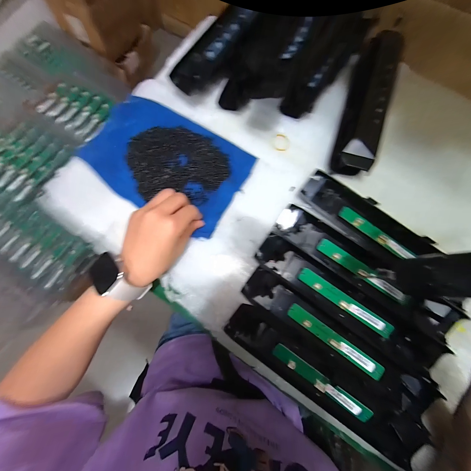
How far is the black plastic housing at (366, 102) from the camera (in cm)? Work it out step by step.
Opposite edges: (385, 30), (349, 175)
Actual span: about 24.2 cm
Apparent span = sqrt((385 - 349)^2 + (175 - 30)^2) = 149 px
Focal length: about 200 px
Distance = focal length * actual span / apparent span = 200 * 24.2 / 149 = 32.5 cm
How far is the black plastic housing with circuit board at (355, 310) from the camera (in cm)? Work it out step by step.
Opposite edges: (263, 242), (451, 352)
Actual span: about 30.6 cm
Apparent span = sqrt((451 - 263)^2 + (352 - 242)^2) = 218 px
Distance = focal length * actual span / apparent span = 200 * 30.6 / 218 = 28.1 cm
